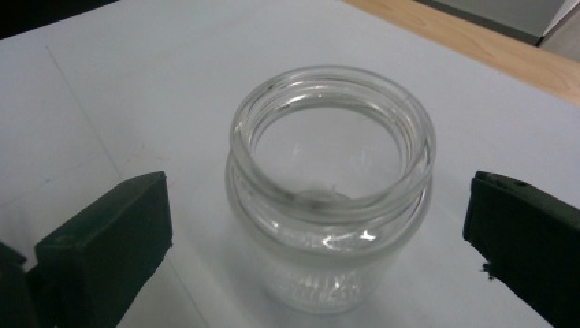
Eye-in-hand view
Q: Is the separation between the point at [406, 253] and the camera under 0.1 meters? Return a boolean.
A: false
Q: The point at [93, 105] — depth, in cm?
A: Around 25.6 centimeters.
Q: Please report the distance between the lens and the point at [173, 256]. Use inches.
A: 6.8 inches from the camera.
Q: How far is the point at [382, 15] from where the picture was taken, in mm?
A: 360 millimeters, roughly.
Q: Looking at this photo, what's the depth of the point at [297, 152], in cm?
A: Roughly 21.5 centimeters.
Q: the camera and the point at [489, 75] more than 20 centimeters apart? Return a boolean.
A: true
